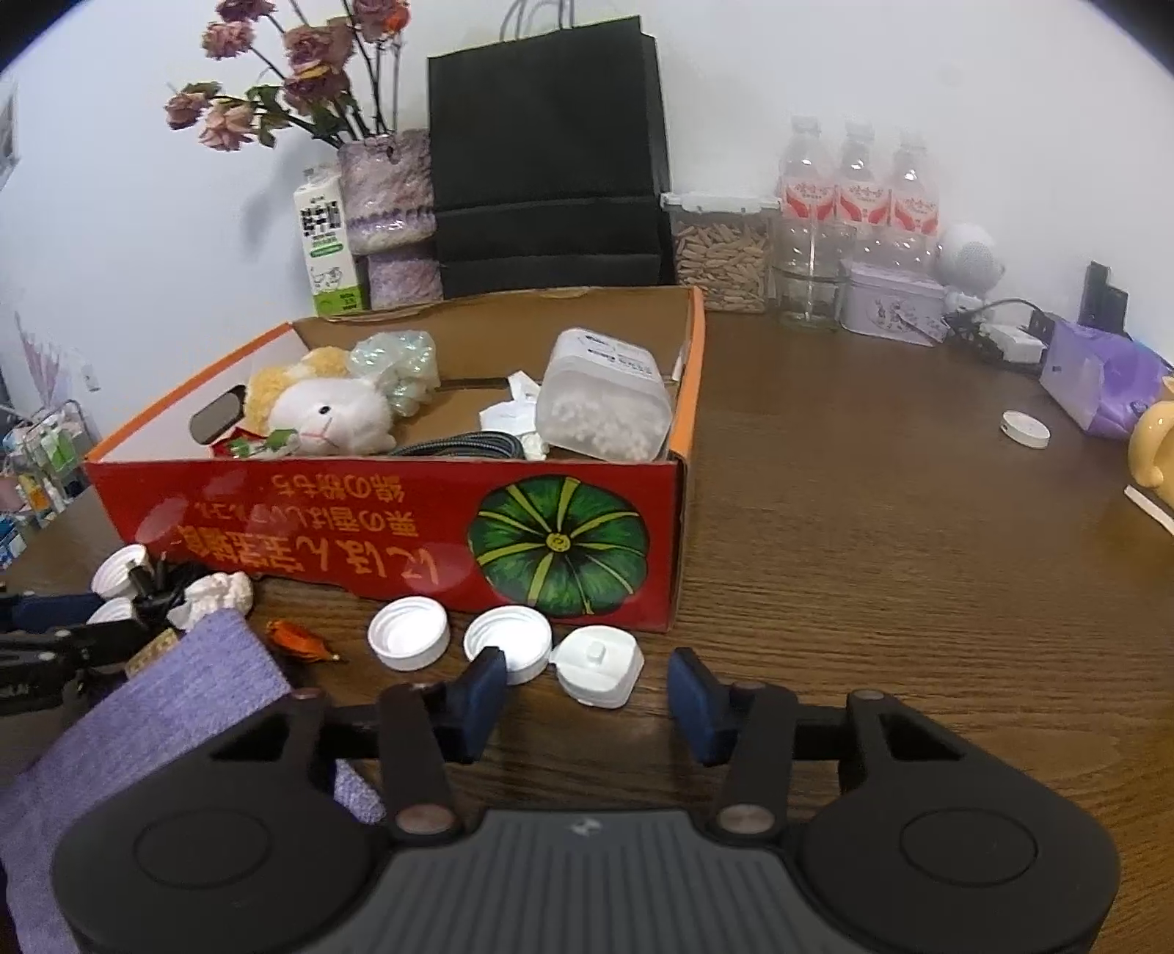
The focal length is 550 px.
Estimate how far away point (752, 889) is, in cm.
4.4
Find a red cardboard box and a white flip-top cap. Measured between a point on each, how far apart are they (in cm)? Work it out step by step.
Red cardboard box: pixel (382, 536), depth ≈ 18.5 cm
White flip-top cap: pixel (599, 665), depth ≈ 17.2 cm
Difference across the image ≈ 8.7 cm
Depth difference = 18.5 - 17.2 = 1.3 cm
Straight-line distance = √(difference across the image² + depth difference²) = √(8.7² + 1.3²) = 8.8 cm
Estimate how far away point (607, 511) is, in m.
0.16
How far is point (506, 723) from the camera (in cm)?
16.7
